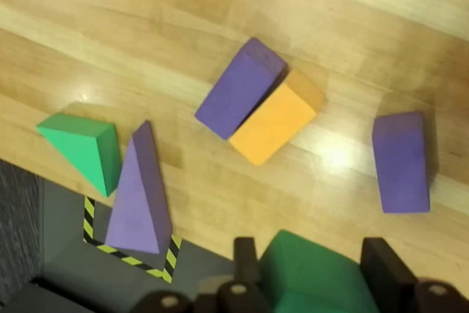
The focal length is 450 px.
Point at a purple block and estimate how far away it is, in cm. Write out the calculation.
Position in the image: (256, 66)
Edge pixels: (210, 128), (271, 49)
Apparent span = sqrt((271 - 210)**2 + (128 - 49)**2) = 100 px
True span ~ 8.1 cm
Distance from the camera = focal length * true span / apparent span = 450 * 8.1 / 100 = 36.5 cm
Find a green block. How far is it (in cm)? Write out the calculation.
Position in the image: (82, 137)
Edge pixels: (71, 162), (110, 123)
Apparent span = sqrt((110 - 71)**2 + (162 - 123)**2) = 55 px
True span ~ 5.7 cm
Distance from the camera = focal length * true span / apparent span = 450 * 5.7 / 55 = 46.6 cm
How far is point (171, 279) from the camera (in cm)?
212.5
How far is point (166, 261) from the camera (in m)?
2.061
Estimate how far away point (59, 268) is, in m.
2.398
